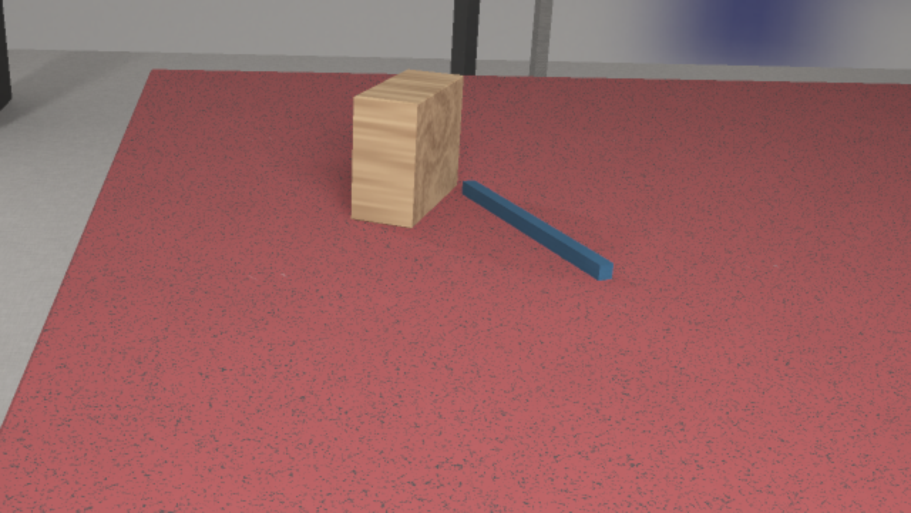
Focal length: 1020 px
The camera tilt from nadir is 69 degrees.
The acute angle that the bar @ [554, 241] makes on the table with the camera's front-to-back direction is 28 degrees.
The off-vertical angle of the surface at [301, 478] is 90 degrees.
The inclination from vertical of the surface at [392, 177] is 0 degrees.
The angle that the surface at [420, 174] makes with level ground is 90 degrees.
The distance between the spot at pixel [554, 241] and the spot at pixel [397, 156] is 3.8 inches.
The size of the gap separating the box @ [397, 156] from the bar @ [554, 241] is 0.3 inches.
